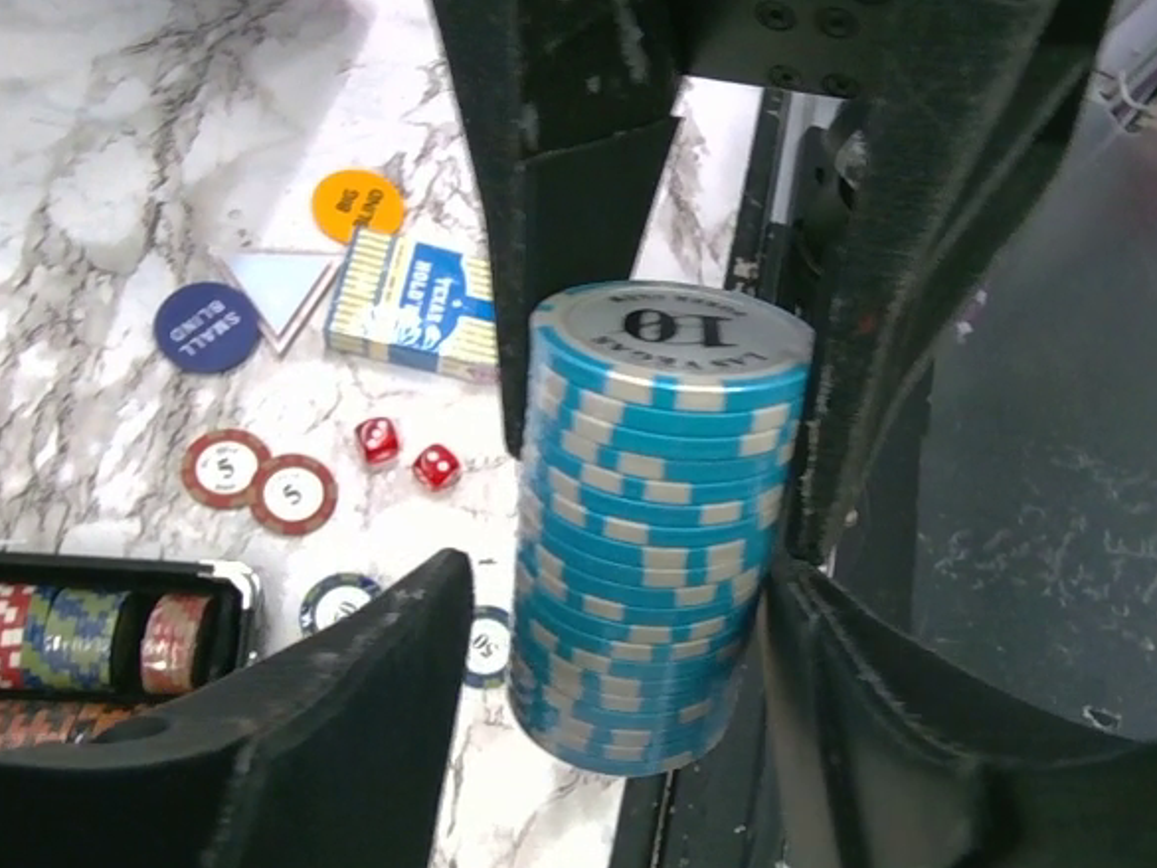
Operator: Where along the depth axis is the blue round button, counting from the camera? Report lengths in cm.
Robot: 42.1 centimetres or so.
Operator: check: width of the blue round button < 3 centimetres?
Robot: No
